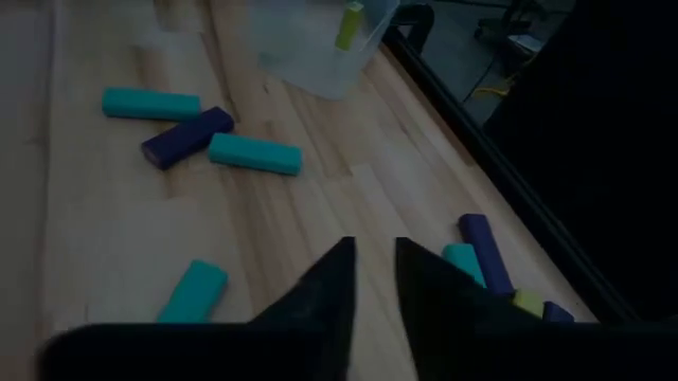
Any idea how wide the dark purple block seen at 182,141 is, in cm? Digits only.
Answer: 2.8
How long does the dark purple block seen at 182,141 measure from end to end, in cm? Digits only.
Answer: 7.8
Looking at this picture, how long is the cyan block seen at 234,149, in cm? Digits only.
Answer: 7.6
